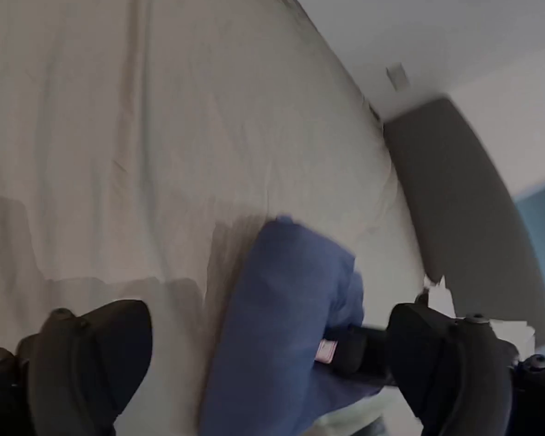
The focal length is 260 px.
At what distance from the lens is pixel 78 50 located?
133 millimetres

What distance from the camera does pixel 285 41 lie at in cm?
54.3

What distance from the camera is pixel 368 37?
1110mm

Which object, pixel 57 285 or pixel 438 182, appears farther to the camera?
pixel 438 182

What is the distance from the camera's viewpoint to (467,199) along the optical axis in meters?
0.997

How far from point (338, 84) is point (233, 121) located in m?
0.771

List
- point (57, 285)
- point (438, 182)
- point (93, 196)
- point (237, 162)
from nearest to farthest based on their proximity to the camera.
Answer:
1. point (57, 285)
2. point (93, 196)
3. point (237, 162)
4. point (438, 182)

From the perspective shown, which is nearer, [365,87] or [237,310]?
[237,310]

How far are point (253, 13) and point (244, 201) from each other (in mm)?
464

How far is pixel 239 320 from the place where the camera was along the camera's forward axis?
0.548 feet

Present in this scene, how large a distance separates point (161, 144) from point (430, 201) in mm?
1275

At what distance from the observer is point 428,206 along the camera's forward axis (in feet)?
3.698

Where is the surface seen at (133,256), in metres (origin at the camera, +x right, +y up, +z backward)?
(-0.083, -0.025, -0.144)

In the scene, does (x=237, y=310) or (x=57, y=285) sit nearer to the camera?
(x=57, y=285)

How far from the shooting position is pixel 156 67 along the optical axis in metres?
0.194

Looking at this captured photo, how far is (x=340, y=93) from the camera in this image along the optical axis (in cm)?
83.2

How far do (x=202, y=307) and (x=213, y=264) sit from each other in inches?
1.34

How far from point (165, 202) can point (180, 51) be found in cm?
17.2

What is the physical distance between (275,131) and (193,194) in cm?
18.2

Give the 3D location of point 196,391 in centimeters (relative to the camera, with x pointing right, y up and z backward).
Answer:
(-5.0, -11.8, -15.0)

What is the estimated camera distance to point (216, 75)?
10.49 inches

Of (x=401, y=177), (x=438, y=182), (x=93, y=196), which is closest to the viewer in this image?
(x=93, y=196)

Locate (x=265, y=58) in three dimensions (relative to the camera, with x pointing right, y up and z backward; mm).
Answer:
(-13, 275, -398)
